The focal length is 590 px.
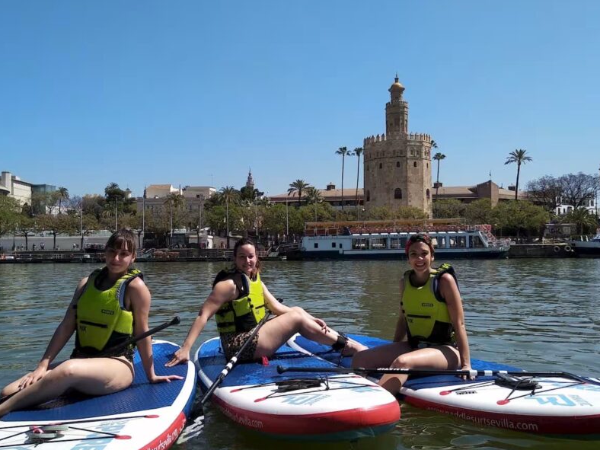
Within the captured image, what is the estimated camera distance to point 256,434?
5.97 meters

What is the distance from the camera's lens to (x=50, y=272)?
44.5 m

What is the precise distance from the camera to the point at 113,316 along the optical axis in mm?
5917

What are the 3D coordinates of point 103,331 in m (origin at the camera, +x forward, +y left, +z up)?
(5.93, 2.00, -1.09)

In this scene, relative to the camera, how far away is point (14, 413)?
5.23 meters

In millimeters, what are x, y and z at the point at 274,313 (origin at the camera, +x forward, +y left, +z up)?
(7876, 343, -1186)

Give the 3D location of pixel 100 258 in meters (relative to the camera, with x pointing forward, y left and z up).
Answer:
(67.15, 22.95, -3.88)

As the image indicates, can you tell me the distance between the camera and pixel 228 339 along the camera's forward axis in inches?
288

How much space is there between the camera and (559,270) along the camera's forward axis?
38848mm

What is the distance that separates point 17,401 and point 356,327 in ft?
32.8

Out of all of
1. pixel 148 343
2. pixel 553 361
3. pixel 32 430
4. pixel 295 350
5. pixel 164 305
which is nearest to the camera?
pixel 32 430

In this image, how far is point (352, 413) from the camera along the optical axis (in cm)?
531

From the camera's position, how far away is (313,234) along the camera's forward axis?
6904cm

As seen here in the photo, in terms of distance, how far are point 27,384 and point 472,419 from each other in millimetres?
4509

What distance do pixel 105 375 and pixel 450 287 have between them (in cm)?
379

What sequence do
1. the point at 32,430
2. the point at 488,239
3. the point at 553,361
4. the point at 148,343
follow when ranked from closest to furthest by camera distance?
the point at 32,430, the point at 148,343, the point at 553,361, the point at 488,239

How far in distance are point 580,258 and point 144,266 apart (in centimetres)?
4308

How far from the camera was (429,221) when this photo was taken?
243 ft

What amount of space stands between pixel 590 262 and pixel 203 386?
166ft

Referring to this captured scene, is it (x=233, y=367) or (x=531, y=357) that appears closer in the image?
(x=233, y=367)

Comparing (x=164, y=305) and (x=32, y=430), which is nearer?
(x=32, y=430)

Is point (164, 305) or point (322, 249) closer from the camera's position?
point (164, 305)

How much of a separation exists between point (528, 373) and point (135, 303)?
174 inches
